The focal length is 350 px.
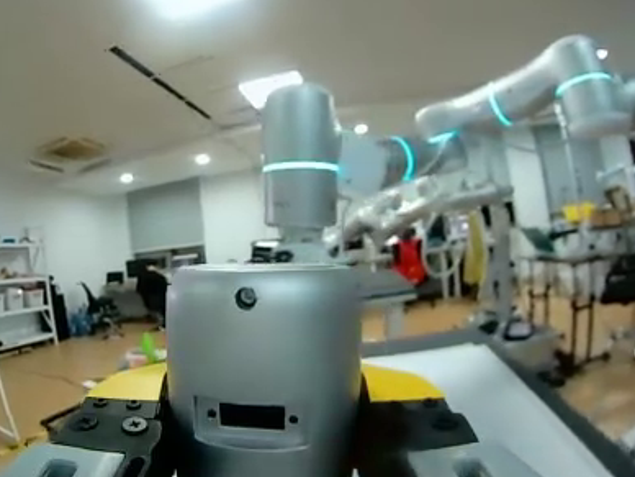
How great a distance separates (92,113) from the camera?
9.181 feet

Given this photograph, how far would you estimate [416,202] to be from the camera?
5.274 ft

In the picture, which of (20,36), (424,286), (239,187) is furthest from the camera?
(239,187)

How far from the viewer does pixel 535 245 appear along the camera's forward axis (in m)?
2.128

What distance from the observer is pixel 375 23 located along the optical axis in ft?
7.693

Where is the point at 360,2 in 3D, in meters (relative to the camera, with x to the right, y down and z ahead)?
(0.368, -1.677, 2.070)

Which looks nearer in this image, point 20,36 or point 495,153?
point 20,36

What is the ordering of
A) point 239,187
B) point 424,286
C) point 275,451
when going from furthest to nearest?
point 239,187
point 424,286
point 275,451

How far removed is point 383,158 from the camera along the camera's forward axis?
53.3 centimetres

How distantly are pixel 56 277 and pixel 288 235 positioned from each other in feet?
17.243

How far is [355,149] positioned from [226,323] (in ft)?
1.503

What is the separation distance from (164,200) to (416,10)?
463.7cm

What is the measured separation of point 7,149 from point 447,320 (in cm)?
548.2

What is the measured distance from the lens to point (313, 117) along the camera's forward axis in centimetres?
41.4

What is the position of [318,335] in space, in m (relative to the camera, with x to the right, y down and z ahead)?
(0.000, 0.021, 0.075)

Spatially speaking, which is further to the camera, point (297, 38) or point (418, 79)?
point (418, 79)

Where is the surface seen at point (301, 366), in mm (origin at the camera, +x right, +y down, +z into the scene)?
(-3, 28, 72)

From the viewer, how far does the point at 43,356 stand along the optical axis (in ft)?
9.808

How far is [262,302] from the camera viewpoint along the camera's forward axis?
72 mm

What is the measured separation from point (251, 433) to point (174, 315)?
0.033 m

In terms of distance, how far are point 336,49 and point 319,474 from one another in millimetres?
3119

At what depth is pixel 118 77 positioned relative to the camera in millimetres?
2358

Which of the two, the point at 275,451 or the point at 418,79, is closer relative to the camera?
the point at 275,451
